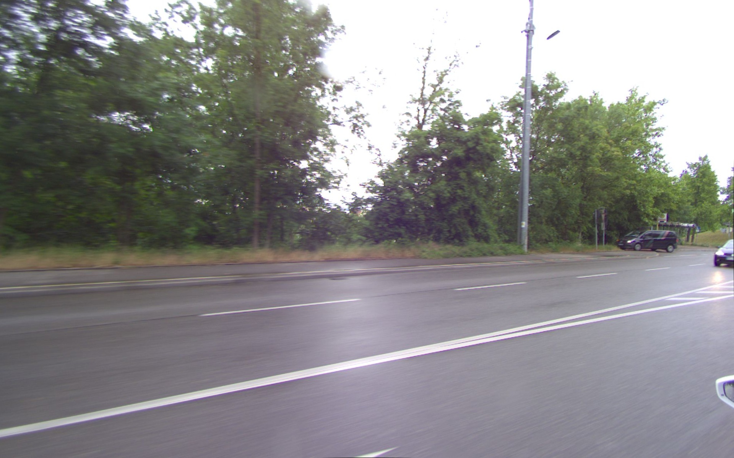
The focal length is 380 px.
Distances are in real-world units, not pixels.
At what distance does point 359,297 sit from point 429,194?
11680 millimetres

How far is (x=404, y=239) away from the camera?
18.4 metres

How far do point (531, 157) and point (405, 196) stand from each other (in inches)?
463

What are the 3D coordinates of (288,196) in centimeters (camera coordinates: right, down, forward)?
(-334, -140, 1553)

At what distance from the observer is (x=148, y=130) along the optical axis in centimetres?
1144

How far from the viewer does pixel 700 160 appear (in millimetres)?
56803

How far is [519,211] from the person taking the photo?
2217cm

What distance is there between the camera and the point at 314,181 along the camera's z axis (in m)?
16.7

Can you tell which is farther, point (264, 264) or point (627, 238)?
point (627, 238)

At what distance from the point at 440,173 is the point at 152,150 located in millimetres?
12758

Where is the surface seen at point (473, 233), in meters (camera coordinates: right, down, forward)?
(6.13, 0.09, 22.20)

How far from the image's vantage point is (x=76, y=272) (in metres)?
9.44

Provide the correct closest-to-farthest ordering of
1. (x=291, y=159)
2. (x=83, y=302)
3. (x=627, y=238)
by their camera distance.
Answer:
(x=83, y=302)
(x=291, y=159)
(x=627, y=238)

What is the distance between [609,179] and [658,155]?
40.4 ft

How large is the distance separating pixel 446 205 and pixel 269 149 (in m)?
9.40

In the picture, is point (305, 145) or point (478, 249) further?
point (478, 249)

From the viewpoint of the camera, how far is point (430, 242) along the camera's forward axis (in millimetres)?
18441

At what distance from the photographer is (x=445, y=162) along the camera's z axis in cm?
2235

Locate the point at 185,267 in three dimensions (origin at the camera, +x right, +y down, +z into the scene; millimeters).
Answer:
(-5298, 1003, 10855)

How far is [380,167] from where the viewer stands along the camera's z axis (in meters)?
18.3

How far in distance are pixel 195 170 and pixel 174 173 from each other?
101 centimetres

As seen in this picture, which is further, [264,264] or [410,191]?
[410,191]

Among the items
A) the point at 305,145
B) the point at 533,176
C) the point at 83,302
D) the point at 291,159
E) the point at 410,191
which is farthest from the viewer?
the point at 533,176
